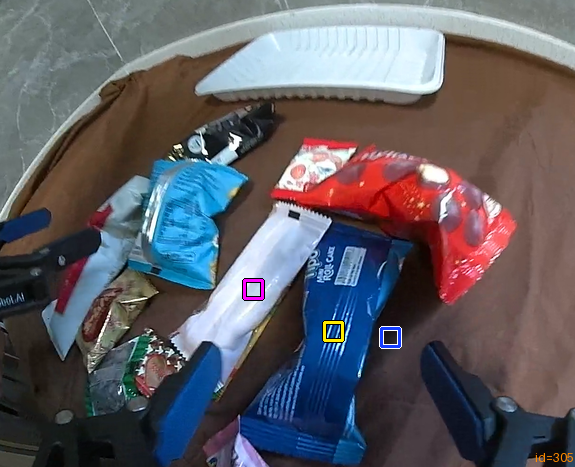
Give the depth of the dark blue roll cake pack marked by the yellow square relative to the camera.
It's about 0.125 m away.
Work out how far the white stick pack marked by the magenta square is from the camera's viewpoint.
The white stick pack marked by the magenta square sits about 0.155 m away.
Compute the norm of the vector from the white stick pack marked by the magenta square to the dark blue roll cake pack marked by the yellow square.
Roughly 0.052 m in a straight line.
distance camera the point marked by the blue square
I'd say 0.138 m.
